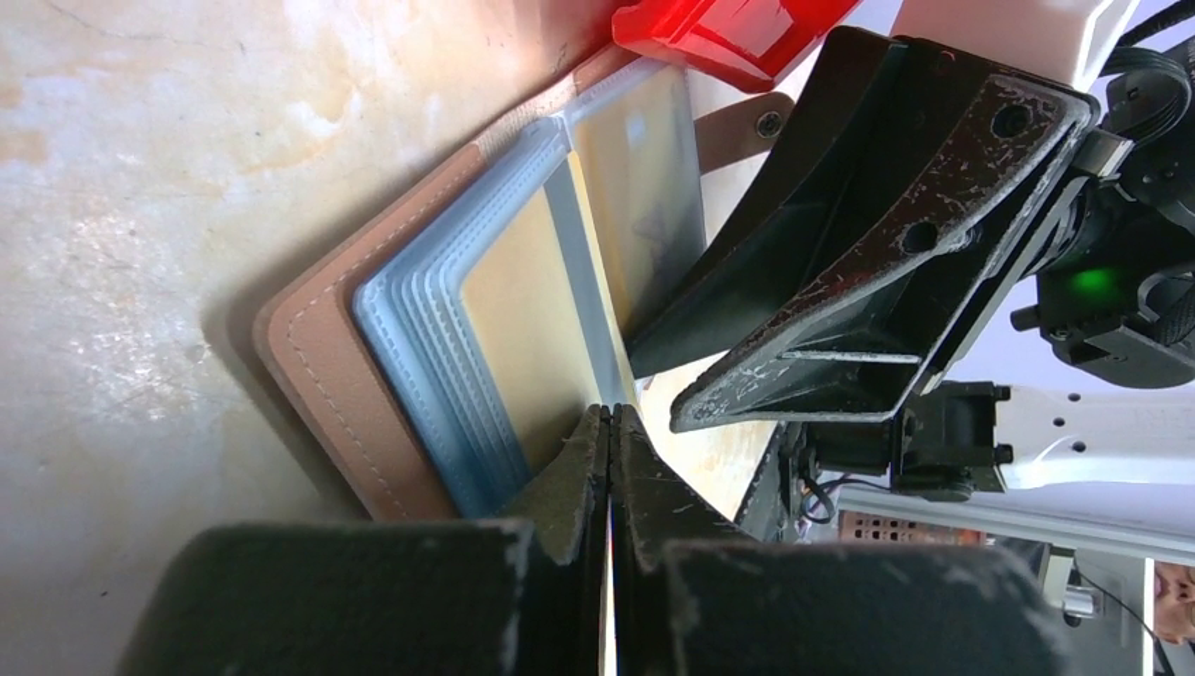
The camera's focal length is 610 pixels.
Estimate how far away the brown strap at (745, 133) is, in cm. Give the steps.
Physical span ≈ 1.8 cm
Opposite edges: (735, 104), (753, 155)
Span in pixels = √((753 − 735)² + (155 − 104)²) = 54 px
Distance from the camera = focal length × physical span / span in pixels = 610 × 1.8 / 54 = 20.3 cm
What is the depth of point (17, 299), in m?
0.062
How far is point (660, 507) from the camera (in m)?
0.083
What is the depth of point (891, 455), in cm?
48.1
